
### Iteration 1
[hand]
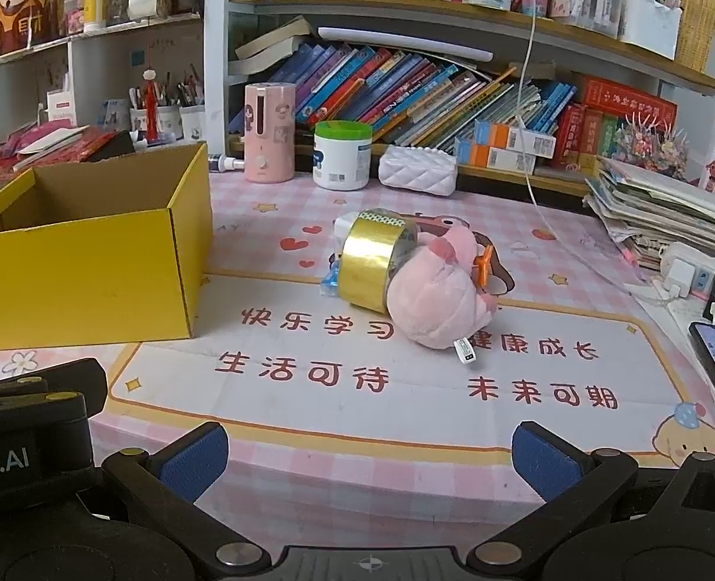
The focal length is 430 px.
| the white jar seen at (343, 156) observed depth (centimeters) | 68.0 |
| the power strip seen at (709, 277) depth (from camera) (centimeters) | 47.6 |
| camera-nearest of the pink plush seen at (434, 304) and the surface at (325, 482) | surface at (325, 482) |

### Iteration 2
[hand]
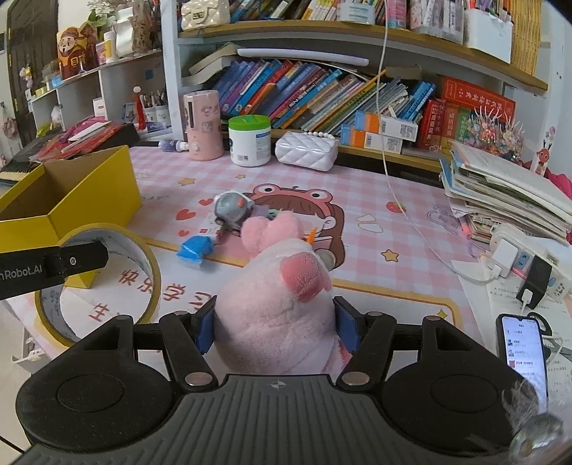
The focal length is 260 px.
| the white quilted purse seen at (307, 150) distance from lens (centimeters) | 53.7 |
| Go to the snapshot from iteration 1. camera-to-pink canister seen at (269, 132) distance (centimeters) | 68.6 |

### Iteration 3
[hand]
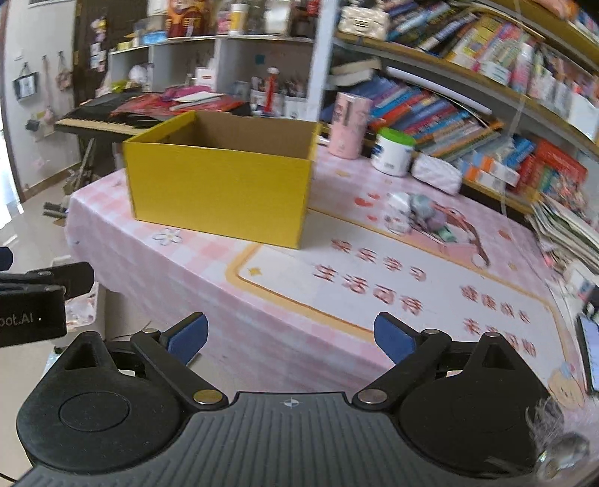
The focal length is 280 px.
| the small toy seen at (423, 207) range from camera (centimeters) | 42.4 |

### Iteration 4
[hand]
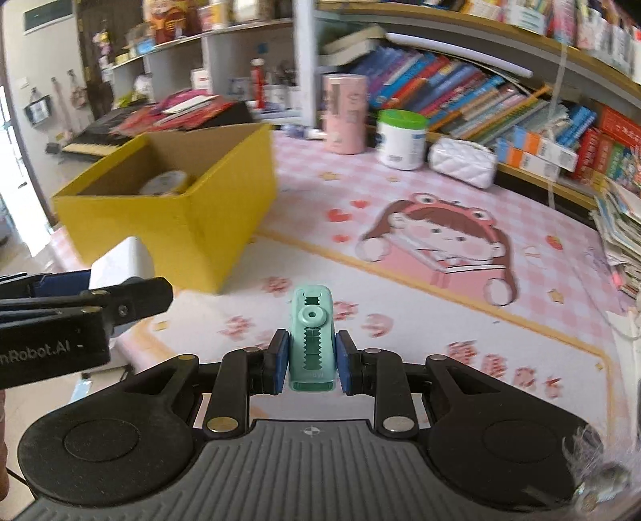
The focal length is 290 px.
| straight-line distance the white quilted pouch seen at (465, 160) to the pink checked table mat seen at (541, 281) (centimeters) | 26.8 |

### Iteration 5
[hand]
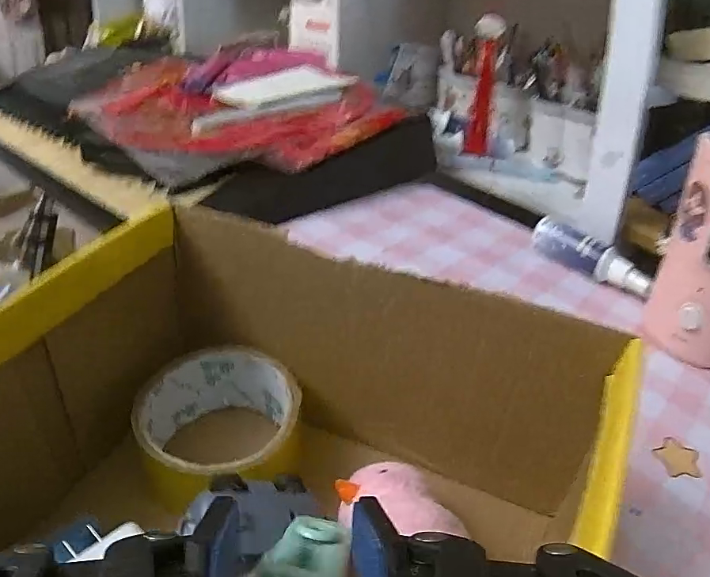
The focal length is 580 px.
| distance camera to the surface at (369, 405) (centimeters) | 30.8 |
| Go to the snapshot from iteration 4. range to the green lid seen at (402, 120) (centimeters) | 48.0 |
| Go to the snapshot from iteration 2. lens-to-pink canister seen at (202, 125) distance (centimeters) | 57.1 |
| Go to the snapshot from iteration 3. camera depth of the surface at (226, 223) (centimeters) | 35.5 |
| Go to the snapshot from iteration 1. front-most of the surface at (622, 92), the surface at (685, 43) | surface at (685, 43) |
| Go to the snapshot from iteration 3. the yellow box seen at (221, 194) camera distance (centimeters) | 33.0 |
